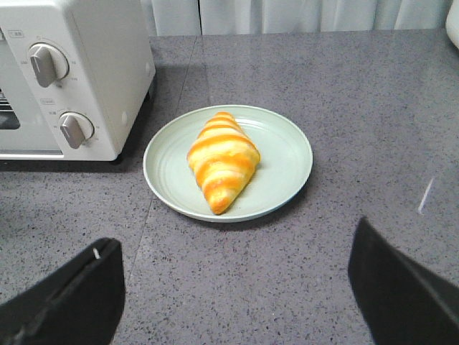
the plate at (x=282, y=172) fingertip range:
308 mm.
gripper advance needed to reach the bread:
263 mm.
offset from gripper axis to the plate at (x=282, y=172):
Right: 61 mm, then down: 84 mm.
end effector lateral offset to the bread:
Left: 8 mm.
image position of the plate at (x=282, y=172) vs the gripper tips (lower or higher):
Higher.
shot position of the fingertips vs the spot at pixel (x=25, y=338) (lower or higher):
Higher.
